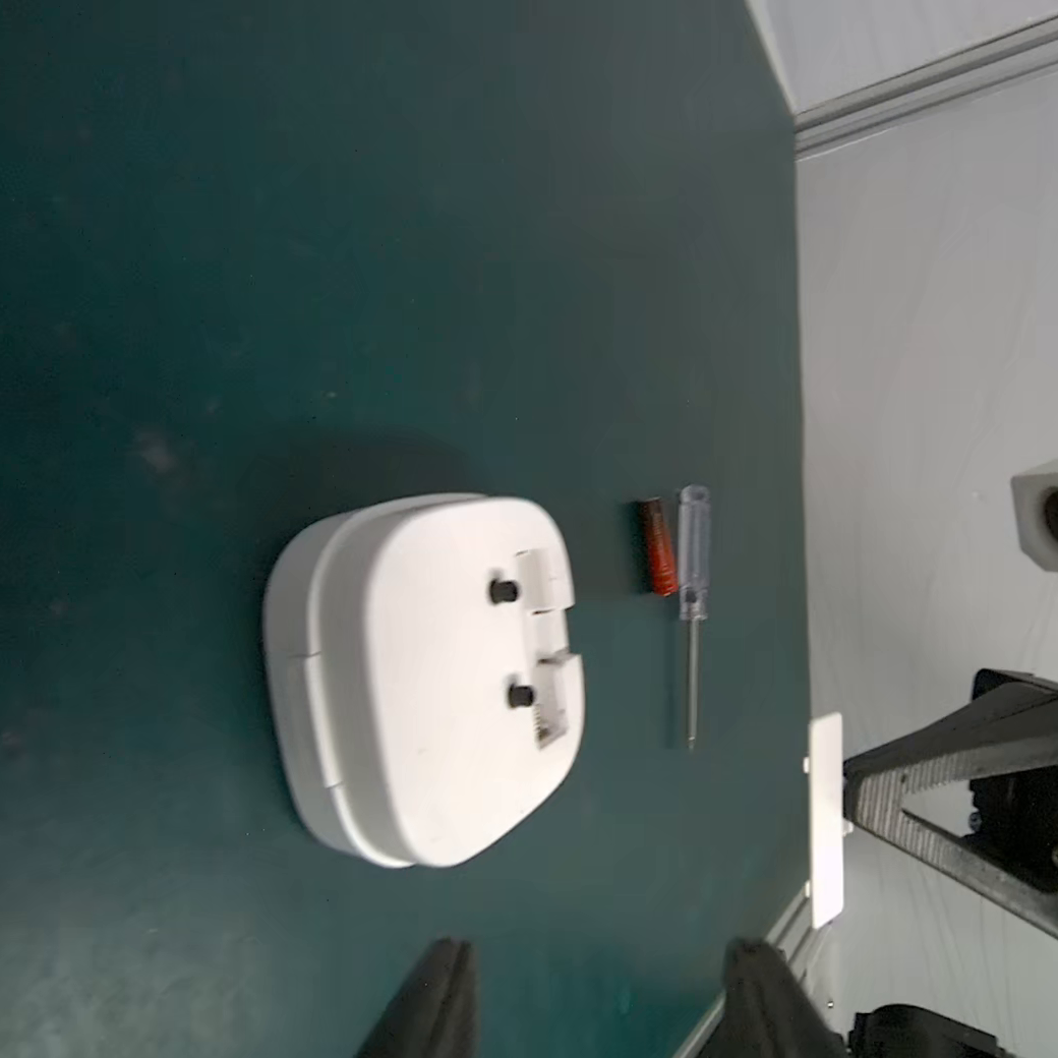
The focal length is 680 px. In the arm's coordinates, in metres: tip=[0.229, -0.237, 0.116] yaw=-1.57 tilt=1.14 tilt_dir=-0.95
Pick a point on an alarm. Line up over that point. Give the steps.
Alarm: pixel (423, 678)
Spot straight below the gripper: (174, 869)
Error right in the image ≈ 0.036 m
Error up in the image ≈ 0.038 m
Image right, in the arm's axes = (cos(yaw), sin(yaw)) = (cos(-1.57), sin(-1.57)) = (0.001, -1.000)
Image up, in the arm's axes = (-sin(yaw), cos(yaw)) = (1.000, 0.001)
Move = error right * image right + error up * image up = 0.036 * (0.001, -1.000) + 0.038 * (1.000, 0.001) = (0.038, -0.036) m
Target = tip + move = (0.229, -0.237) + (0.038, -0.036) = (0.267, -0.273) m
Length of the move = sqrt(0.038^2 + (-0.036)^2) = 0.052 m
Lined up before moving (within 0.02 m)? 0.052 >= 0.02, so no
